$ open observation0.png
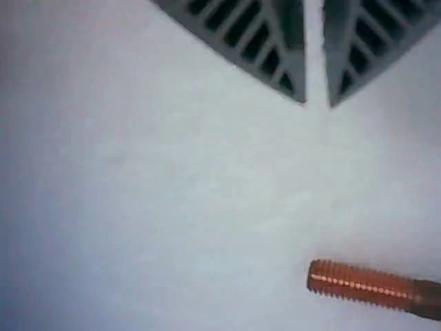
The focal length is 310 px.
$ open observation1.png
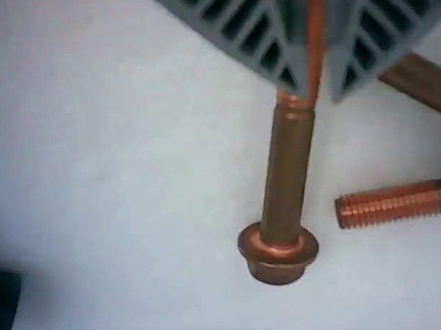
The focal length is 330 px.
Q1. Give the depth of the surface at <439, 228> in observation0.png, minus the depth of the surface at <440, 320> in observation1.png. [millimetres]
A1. 57

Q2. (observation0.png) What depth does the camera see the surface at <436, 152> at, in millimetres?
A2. 219

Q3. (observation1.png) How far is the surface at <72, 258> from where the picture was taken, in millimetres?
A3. 164

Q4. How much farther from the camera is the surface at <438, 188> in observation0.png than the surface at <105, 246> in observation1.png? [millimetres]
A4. 49

